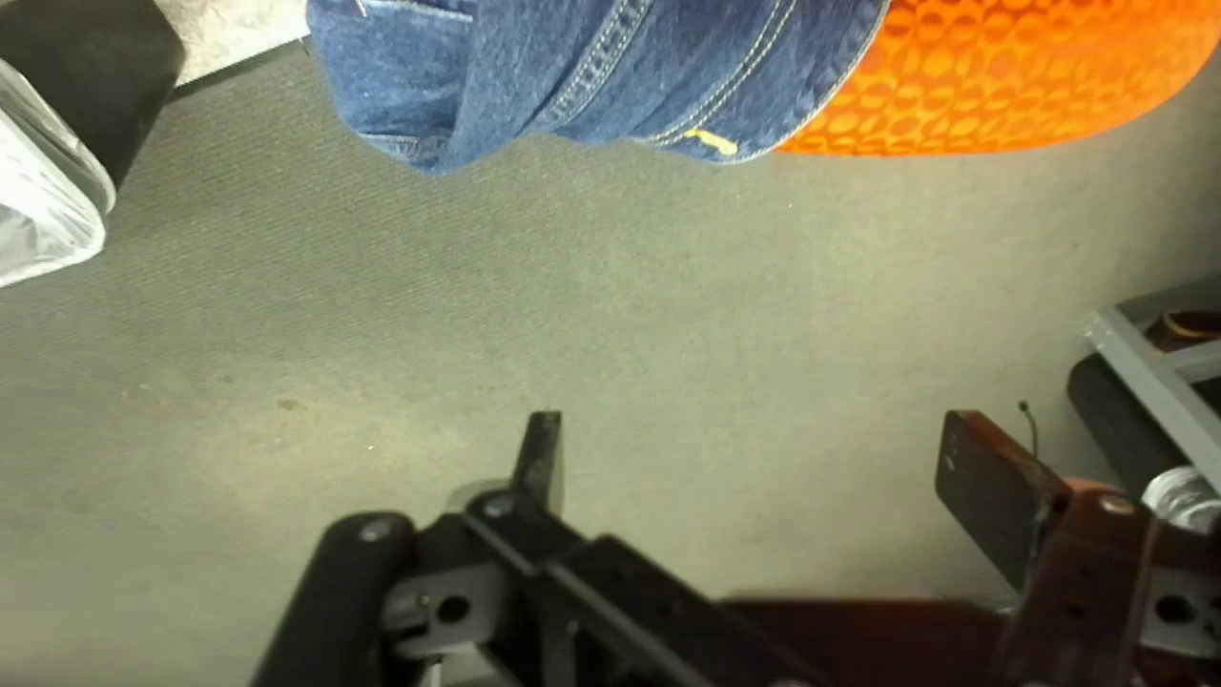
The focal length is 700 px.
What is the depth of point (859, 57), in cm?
29.4
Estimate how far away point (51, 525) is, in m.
1.977
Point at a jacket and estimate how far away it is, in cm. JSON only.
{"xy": [573, 76], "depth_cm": 27.8}
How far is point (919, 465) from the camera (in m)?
2.273
